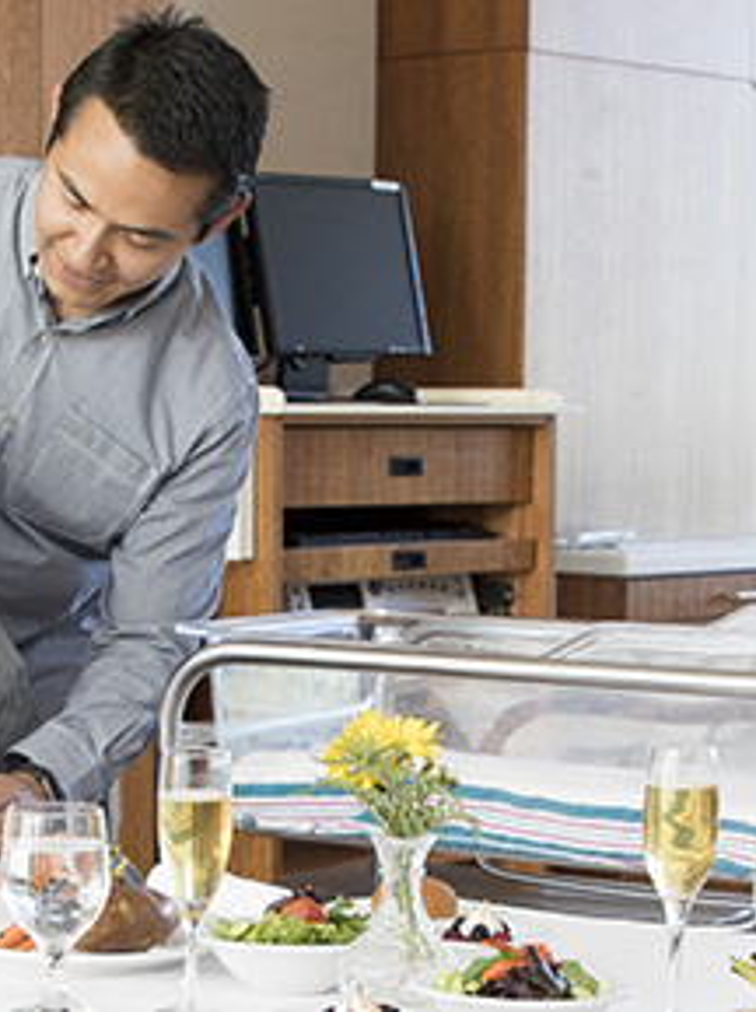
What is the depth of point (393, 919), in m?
1.594
